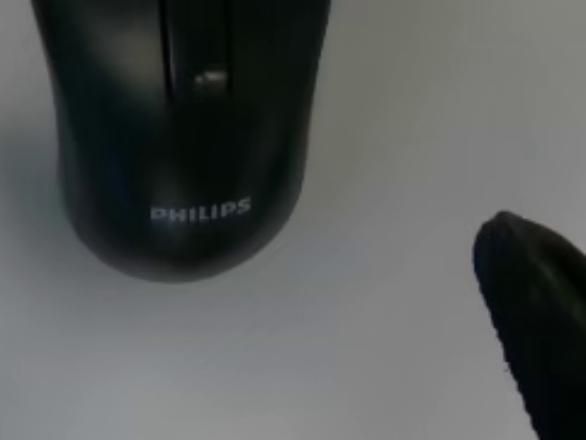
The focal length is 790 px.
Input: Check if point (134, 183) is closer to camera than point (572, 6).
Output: yes
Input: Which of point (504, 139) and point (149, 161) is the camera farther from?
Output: Point (504, 139) is further away.
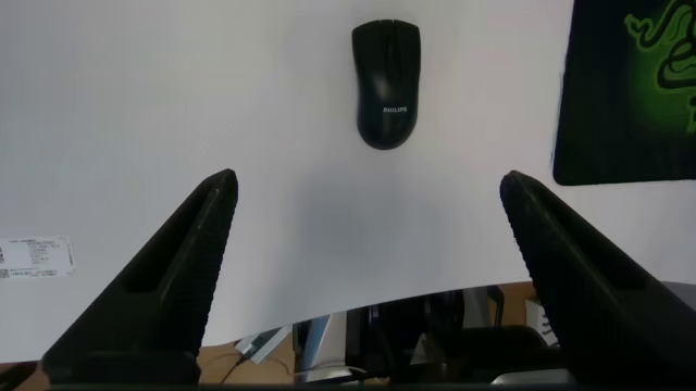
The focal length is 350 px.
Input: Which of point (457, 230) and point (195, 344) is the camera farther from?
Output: Point (457, 230) is further away.
